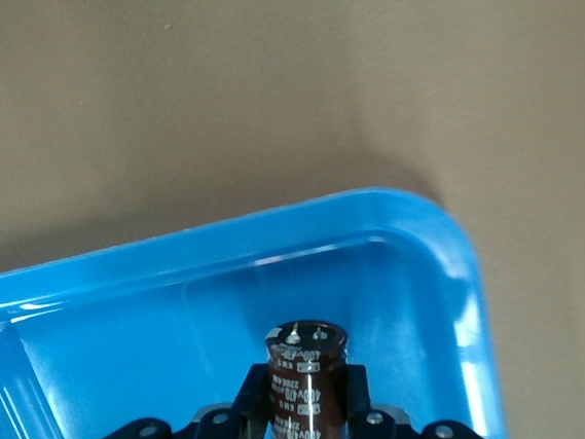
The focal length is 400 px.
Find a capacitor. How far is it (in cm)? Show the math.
Pixel: (305, 394)
Opposite edges: (269, 393), (345, 393)
Apparent size = 345 - 269 = 76 px
True size ≈ 2.7 cm
Distance = focal length * true size / apparent size = 400 * 2.7 / 76 = 14.2 cm
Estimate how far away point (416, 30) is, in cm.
15.1
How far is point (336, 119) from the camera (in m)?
0.16
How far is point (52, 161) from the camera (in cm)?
17.6
